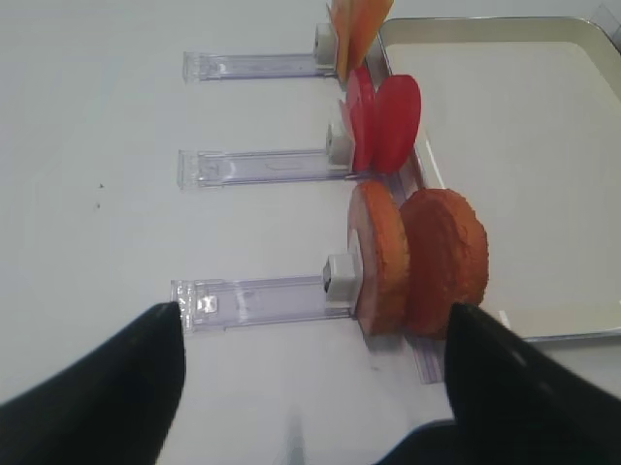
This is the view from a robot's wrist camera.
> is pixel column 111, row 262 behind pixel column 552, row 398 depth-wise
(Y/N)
Y
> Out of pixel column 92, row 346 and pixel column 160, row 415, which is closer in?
pixel column 160, row 415
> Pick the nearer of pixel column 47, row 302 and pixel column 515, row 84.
pixel column 47, row 302
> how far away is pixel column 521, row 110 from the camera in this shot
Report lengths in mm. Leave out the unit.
469
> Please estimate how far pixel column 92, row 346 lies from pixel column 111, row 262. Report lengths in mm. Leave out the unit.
64
